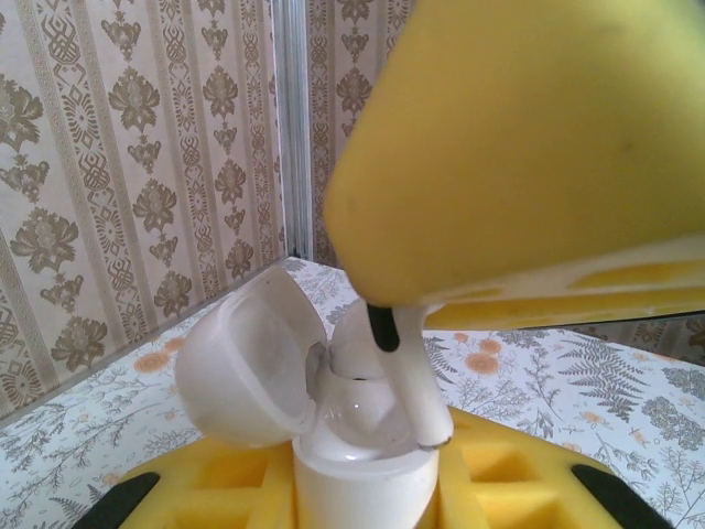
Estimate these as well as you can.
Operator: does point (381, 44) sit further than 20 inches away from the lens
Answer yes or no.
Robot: Yes
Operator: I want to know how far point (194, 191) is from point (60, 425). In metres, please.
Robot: They're about 0.342 metres apart.
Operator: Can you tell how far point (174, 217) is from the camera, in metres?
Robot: 0.610 metres, roughly.
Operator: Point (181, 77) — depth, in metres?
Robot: That's 0.566 metres.
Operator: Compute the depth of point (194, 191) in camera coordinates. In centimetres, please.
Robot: Roughly 62.9 centimetres from the viewpoint.
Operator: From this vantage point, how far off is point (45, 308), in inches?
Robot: That's 19.0 inches.
